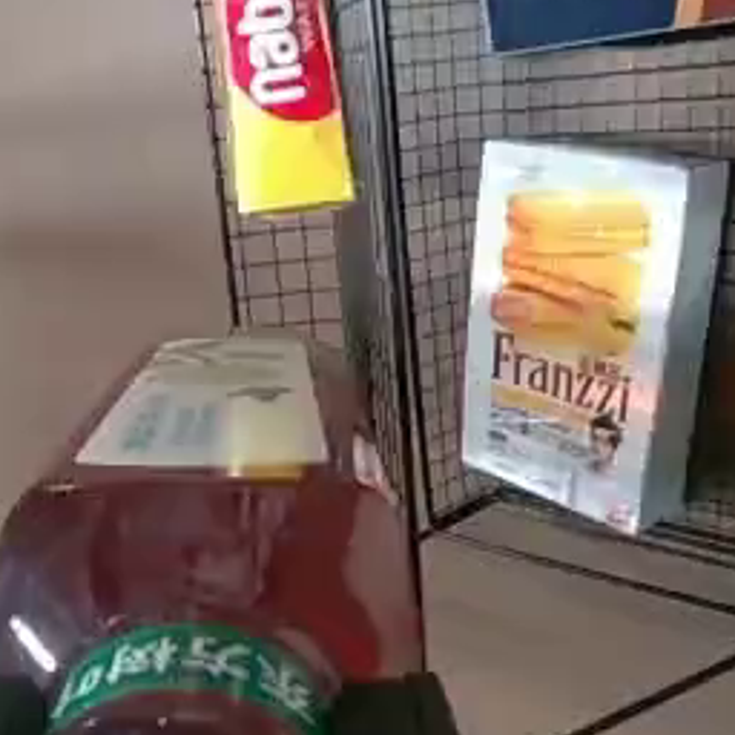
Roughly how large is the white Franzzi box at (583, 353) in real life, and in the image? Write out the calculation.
True size ≈ 15.6 cm
Edges: (566, 507), (607, 154)
Size in the image = √((607 - 566)² + (507 - 154)²) = 355 px
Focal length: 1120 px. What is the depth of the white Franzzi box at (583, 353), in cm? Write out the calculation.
Depth = focal length × true size / size in the image = 1120 × 15.6 / 355 = 49.2 cm
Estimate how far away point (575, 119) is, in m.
0.500
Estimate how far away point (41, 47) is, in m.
0.812
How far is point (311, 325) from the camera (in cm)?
65.9
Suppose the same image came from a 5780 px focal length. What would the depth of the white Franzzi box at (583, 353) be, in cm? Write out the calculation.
Depth = focal length × true size / size in the image = 5780 × 15.6 / 355 = 254.0 cm
